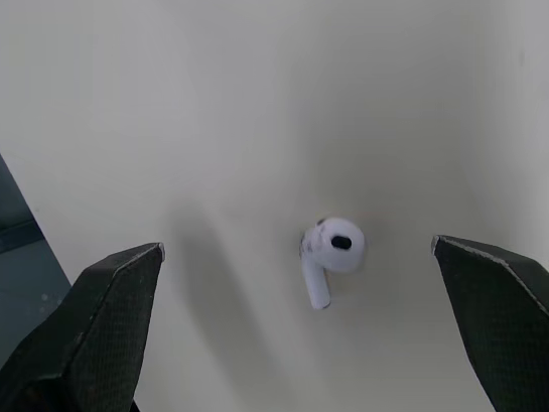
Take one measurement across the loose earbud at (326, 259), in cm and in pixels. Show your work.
Actual span ~ 1.6 cm
Opposite edges: (301, 239), (344, 273)
Apparent span = sqrt((344 - 301)**2 + (273 - 239)**2) = 55 px
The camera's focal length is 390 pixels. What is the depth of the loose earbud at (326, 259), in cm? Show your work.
Distance from the camera = focal length * actual span / apparent span = 390 * 1.6 / 55 = 11.3 cm
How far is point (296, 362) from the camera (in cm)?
13.5
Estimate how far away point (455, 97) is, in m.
0.096
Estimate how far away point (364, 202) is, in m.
0.108
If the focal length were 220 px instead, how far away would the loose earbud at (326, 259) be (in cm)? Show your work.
Distance from the camera = focal length * actual span / apparent span = 220 * 1.6 / 55 = 6.4 cm
